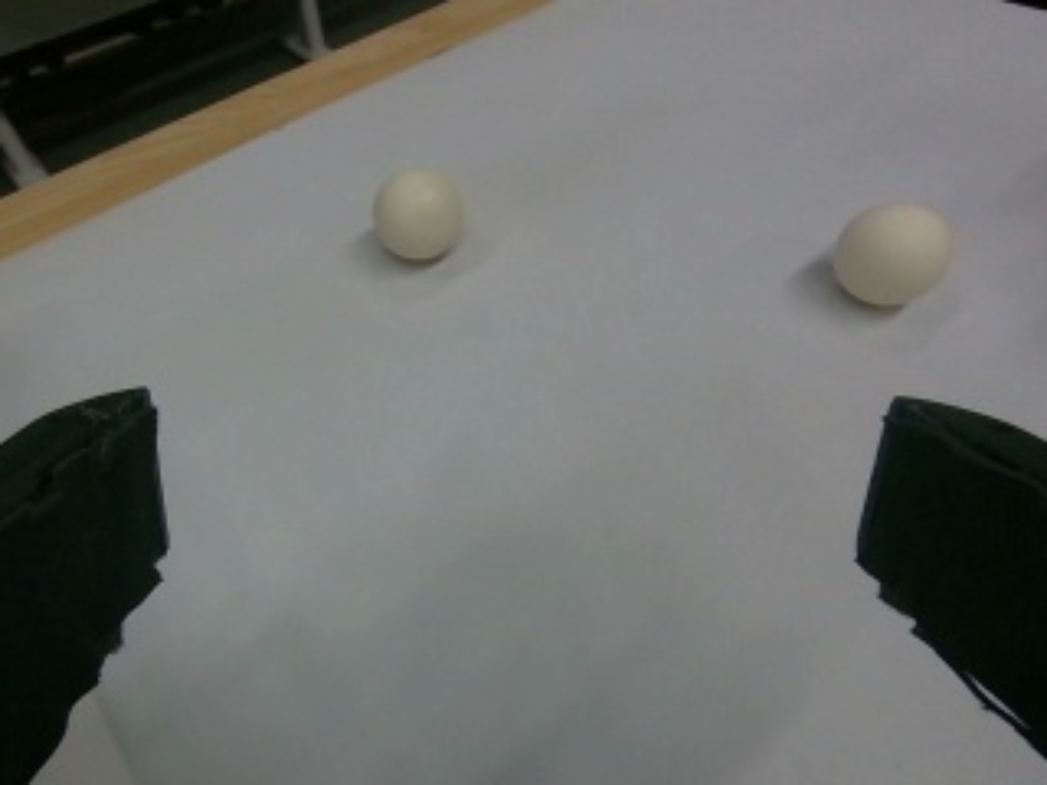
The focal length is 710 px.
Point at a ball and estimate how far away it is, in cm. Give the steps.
Position in the image: (894, 246)
Endpoints: (894, 204), (894, 305)
Apparent span = 305 - 204 = 101 px
Real span ≈ 3.8 cm
Distance from the camera = focal length * real span / apparent span = 710 * 3.8 / 101 = 26.7 cm
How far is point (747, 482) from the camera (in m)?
0.242
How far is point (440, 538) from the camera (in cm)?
23.6
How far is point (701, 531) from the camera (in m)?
0.231
